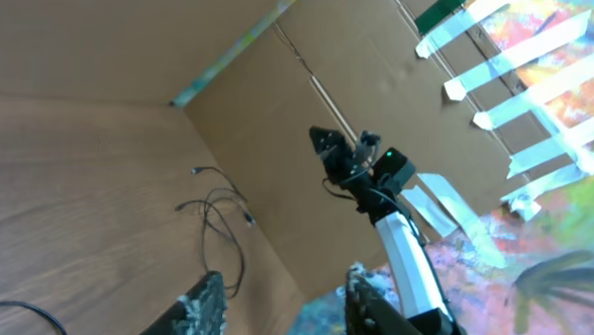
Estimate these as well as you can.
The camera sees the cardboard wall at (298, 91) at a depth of 1.03 meters.
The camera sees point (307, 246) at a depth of 1.09 meters.
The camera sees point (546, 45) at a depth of 0.82 meters.
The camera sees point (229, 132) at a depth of 1.12 meters.
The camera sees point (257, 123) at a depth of 1.09 meters.
